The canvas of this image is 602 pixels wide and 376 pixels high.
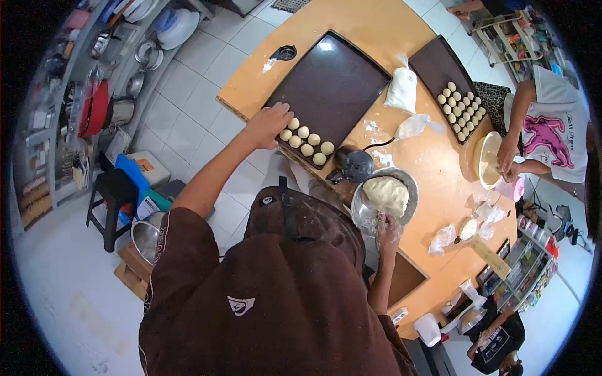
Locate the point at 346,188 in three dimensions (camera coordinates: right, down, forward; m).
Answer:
(0.127, -0.021, 0.592)

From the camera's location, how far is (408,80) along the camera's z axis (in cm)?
43.1

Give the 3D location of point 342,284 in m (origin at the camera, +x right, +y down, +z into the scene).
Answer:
(0.064, 0.154, 0.305)

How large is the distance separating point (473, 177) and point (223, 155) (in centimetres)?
91.6

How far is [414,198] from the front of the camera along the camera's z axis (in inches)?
20.99

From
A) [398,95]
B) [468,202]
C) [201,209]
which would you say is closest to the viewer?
[201,209]

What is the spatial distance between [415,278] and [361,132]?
0.796 metres

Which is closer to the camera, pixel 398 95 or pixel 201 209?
pixel 201 209

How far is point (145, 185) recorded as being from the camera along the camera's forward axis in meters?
0.920

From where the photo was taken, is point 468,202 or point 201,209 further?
point 468,202

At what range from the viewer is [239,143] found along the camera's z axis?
0.395 metres

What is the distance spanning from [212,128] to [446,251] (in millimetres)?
1580

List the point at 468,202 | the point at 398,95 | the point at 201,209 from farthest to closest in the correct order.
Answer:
the point at 468,202 → the point at 398,95 → the point at 201,209

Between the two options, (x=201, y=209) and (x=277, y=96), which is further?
(x=277, y=96)

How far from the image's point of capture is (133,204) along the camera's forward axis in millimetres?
925

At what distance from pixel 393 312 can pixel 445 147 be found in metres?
0.863

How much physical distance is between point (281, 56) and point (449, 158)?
0.676 m

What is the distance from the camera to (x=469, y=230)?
641 mm

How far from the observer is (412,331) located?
946 mm

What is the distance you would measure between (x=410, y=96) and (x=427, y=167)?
0.842 ft

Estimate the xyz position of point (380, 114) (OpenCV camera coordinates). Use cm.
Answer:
(22.6, -24.3, 51.7)

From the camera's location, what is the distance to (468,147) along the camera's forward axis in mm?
553

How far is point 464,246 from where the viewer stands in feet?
2.302
